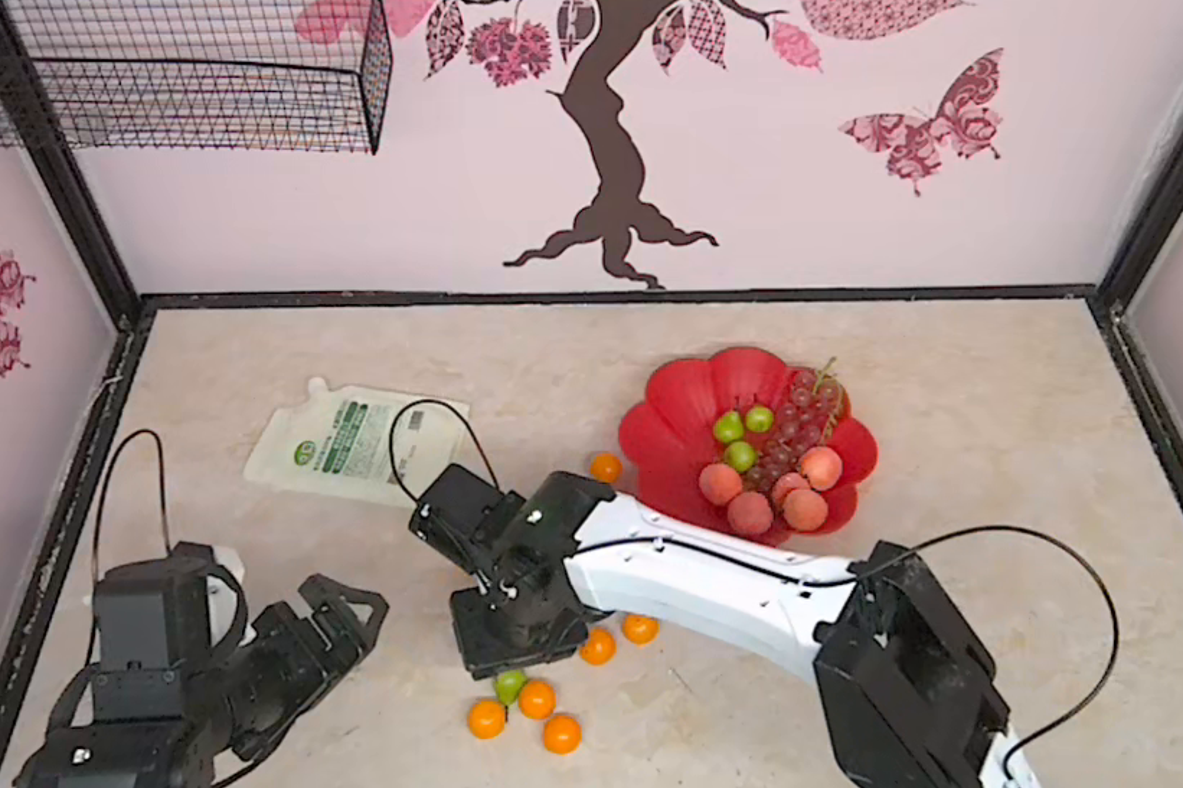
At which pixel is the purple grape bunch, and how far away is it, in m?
(814, 402), 1.058 m
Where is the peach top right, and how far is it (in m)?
(822, 467), 1.028 m
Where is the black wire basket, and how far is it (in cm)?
(51, 35), 95.5 cm
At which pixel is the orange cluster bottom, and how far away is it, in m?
(561, 732), 0.884 m
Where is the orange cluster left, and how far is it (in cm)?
(487, 719), 89.1 cm
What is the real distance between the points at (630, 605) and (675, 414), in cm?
46.7
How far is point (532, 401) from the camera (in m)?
1.142
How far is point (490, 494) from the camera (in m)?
0.751
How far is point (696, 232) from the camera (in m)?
1.224
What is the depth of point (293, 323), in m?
1.231
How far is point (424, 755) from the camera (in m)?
0.898
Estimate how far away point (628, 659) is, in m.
0.946
